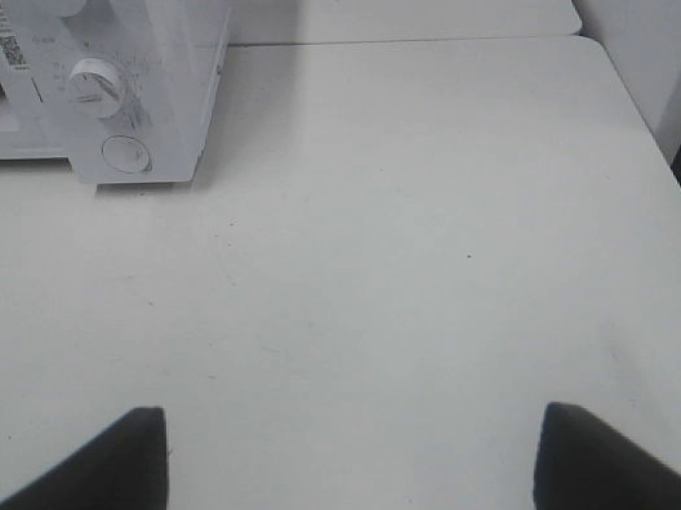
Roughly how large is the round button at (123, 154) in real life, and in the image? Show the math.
Physical size: about 3.5 cm
Endpoints: (103, 154), (148, 154)
Apparent size = 148 - 103 = 45 px
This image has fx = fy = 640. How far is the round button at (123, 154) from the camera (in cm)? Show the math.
Depth = focal length * physical size / apparent size = 640 * 3.5 / 45 = 49.8 cm
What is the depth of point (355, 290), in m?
0.46
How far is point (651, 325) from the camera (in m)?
0.44
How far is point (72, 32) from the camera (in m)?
0.43
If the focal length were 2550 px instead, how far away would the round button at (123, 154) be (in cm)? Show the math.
Depth = focal length * physical size / apparent size = 2550 * 3.5 / 45 = 198.3 cm
